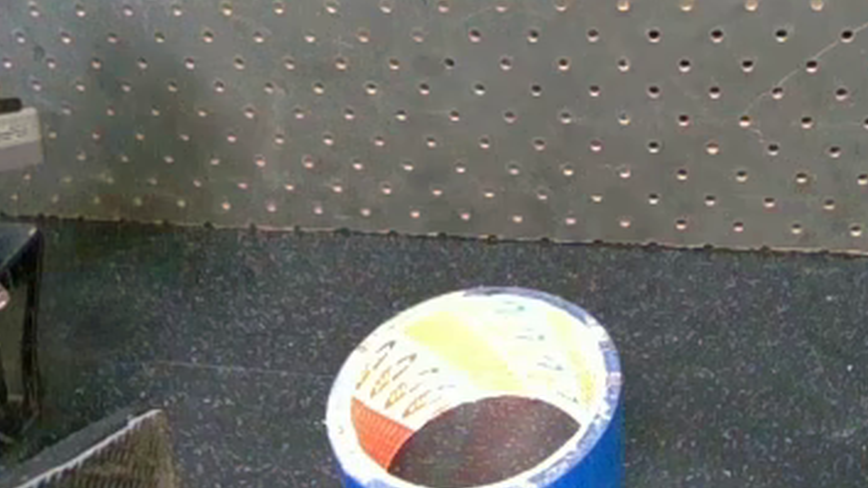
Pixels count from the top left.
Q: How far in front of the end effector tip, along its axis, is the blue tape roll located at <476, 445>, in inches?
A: around 5.3in
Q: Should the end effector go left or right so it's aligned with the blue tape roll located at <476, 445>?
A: left
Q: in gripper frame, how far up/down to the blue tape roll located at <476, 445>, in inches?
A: 5.9in down
